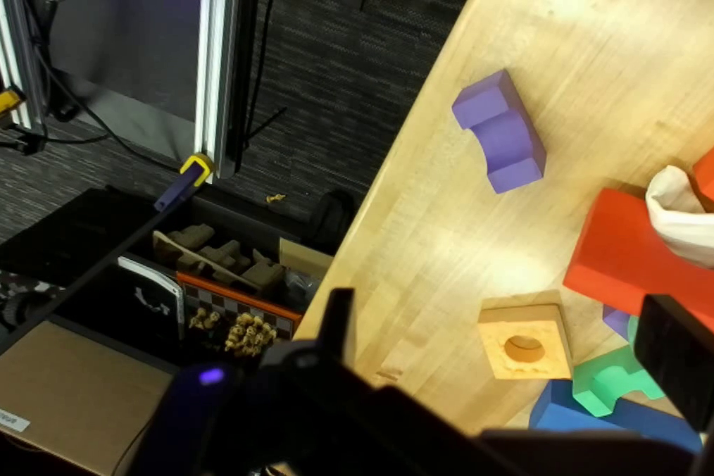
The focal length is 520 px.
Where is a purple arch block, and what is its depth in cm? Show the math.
Position in the image: (505, 134)
Endpoints: (475, 83), (526, 184)
Size in the image = sqrt((526 - 475)**2 + (184 - 83)**2) = 113 px
Physical size ~ 8.1 cm
Depth = focal length * physical size / size in the image = 520 * 8.1 / 113 = 37.3 cm
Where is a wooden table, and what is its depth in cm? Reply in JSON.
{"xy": [432, 247], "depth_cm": 48.9}
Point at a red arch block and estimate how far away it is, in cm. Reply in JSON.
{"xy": [707, 291], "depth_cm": 34.9}
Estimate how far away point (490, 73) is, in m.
0.38
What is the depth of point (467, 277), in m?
0.50
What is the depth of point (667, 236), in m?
0.37
